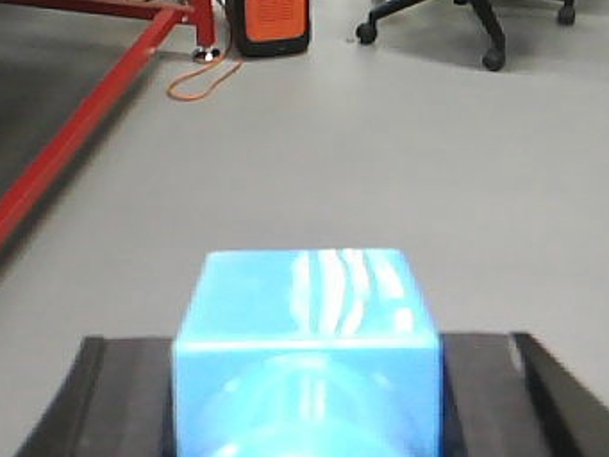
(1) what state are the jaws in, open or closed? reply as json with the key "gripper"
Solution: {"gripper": "open"}
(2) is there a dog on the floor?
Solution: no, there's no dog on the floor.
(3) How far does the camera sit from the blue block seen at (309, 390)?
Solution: roughly 9 cm
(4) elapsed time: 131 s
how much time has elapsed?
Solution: 131 seconds
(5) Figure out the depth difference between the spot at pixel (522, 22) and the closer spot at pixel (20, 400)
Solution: roughly 104 cm
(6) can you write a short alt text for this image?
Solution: a shiny light blue block between dark gripper jaws, above a plain grey floor.
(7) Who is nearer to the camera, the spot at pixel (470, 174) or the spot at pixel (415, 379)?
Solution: the spot at pixel (415, 379)
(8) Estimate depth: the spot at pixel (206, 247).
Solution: roughly 178 cm
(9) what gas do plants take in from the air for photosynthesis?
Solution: carbon dioxide
